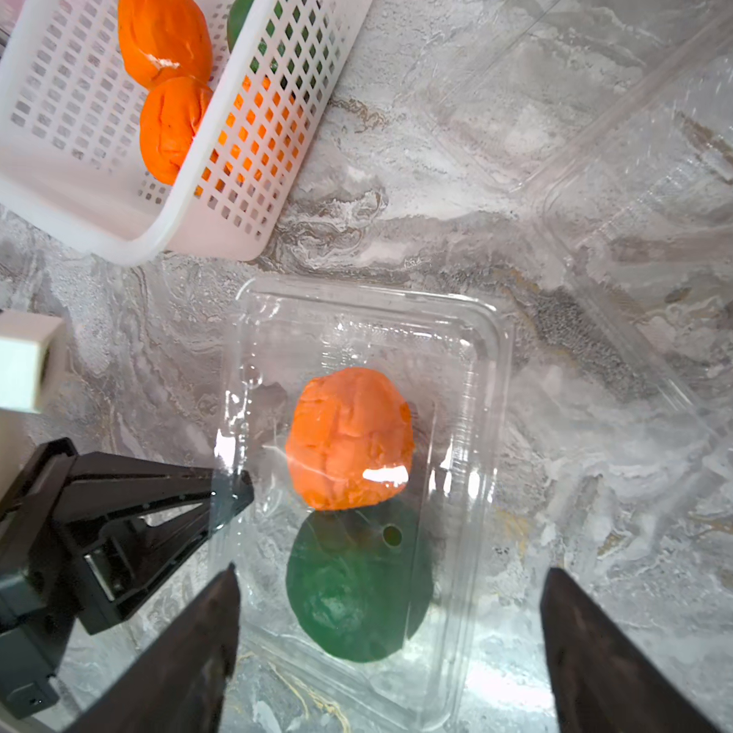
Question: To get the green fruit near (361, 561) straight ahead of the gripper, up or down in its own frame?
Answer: down

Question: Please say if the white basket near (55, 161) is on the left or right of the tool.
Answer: left

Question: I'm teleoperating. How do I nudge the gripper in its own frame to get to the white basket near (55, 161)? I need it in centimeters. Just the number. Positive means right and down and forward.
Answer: (-29.0, -7.2, 32.9)

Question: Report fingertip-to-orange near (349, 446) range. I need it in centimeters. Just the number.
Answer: 9.3

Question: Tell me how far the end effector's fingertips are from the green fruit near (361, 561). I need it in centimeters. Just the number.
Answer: 10.0

